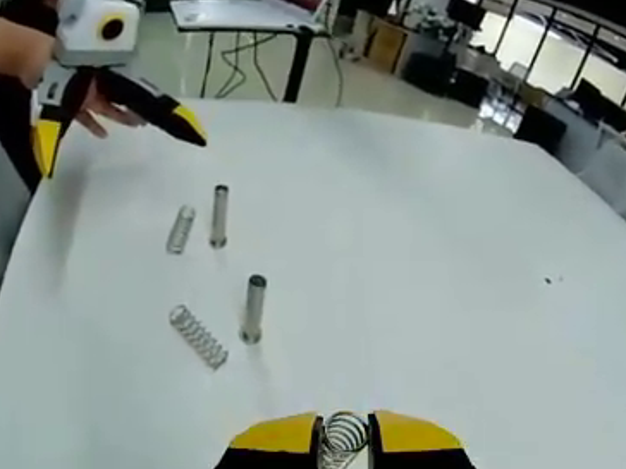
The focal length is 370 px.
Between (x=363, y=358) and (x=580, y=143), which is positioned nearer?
(x=363, y=358)

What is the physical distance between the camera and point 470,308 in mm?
326

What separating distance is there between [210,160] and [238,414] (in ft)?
1.062

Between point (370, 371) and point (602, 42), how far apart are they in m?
5.683

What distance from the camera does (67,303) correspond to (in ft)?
0.764

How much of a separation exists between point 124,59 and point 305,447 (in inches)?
13.87

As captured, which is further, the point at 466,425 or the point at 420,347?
the point at 420,347

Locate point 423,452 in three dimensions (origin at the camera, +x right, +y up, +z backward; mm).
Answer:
(27, -53, -75)

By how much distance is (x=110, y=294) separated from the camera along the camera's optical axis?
0.251 meters

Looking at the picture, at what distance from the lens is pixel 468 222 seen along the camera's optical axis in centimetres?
46.3

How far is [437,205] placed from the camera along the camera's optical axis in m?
0.478

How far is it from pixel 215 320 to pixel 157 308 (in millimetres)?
47

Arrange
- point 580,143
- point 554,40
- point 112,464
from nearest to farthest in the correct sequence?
point 112,464 → point 580,143 → point 554,40

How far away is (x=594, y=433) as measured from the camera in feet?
0.728

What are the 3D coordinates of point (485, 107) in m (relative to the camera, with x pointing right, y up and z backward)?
(2.359, 1.808, -4.440)

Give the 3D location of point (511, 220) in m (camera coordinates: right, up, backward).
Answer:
(0.306, 0.025, -0.505)

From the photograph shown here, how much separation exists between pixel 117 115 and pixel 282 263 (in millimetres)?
236

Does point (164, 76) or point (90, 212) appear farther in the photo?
point (164, 76)

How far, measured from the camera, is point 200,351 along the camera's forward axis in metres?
0.232

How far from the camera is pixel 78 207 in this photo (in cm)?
32.1

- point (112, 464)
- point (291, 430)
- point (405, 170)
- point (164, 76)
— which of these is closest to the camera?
point (291, 430)

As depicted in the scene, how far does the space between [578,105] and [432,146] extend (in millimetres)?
4373

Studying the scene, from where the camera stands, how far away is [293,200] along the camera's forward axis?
405 mm
